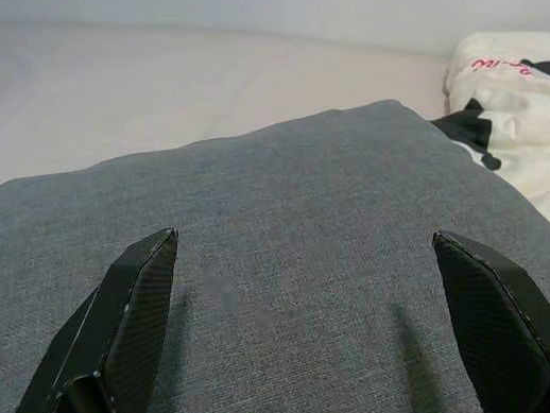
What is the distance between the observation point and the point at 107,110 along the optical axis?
61.6 cm

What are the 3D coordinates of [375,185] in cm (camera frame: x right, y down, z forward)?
(5.3, -1.2, 22.8)

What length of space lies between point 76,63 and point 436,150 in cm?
72.7

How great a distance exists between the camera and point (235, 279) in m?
0.176

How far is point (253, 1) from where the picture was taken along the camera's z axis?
0.821 meters

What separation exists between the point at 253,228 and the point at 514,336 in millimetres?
134

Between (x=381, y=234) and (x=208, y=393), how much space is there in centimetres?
10.1

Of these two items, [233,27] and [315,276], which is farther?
[233,27]

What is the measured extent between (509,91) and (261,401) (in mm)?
497

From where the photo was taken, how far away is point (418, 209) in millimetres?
212

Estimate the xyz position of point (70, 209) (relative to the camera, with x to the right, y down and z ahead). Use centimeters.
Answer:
(-10.1, 0.1, 21.0)

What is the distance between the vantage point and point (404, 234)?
196 millimetres

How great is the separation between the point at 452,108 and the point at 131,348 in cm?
60.0

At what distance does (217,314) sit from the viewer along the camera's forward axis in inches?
6.37

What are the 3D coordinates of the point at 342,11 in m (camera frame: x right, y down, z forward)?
(0.130, -0.376, 0.806)

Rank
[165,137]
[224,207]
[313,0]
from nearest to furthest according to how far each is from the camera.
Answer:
[224,207] < [165,137] < [313,0]

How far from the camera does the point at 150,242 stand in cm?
10.3

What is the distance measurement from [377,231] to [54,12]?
978 millimetres

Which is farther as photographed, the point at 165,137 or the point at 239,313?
the point at 165,137

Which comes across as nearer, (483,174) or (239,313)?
(239,313)

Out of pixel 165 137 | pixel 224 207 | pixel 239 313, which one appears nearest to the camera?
pixel 239 313

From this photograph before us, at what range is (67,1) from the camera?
88.2 cm

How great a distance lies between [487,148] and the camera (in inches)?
18.26
